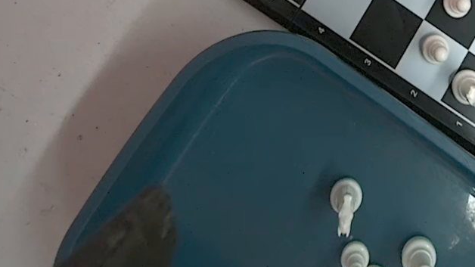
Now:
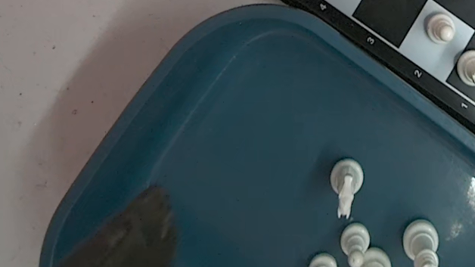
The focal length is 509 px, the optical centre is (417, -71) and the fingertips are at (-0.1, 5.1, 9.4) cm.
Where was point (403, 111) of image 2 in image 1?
[400, 131]
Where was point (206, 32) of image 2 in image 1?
[210, 59]
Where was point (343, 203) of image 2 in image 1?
[342, 221]
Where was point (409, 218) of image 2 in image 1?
[407, 235]
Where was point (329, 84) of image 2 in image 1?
[328, 105]
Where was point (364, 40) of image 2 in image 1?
[362, 62]
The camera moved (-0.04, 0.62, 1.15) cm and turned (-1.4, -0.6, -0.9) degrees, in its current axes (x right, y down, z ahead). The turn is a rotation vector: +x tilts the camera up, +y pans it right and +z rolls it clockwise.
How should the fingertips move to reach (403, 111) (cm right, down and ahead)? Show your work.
Same point in image 1: (400, 131)
Lens distortion: small
Without the rotation = (400, 131) rotated by (1.4, 0.6, 0.9) degrees = (402, 116)
Disparity in y = 116 - 111 = 5 px, too small to triangulate
Estimated depth ≈ 29.1 cm
Right of the camera ≈ -0.8 cm
Down from the camera ≈ 9.7 cm
Offset = (right, down, depth) - fingertips = (-0.8, 9.7, 29.1) - (-0.1, 5.1, 9.4) = (-0.7, 4.6, 19.7) cm
Would closing now pinch that exact spot? no
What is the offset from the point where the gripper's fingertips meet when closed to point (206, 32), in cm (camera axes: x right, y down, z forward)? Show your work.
Same point in image 1: (210, 59)
Lens distortion: small, but non-square pixels can throw off triangulation
Estimated depth ≈ 22.5 cm
Right of the camera ≈ -9.3 cm
Down from the camera ≈ 4.3 cm
Offset = (right, down, depth) - fingertips = (-9.3, 4.3, 22.5) - (-0.1, 5.1, 9.4) = (-9.2, -0.8, 13.1) cm
Would closing now pinch that exact spot? no
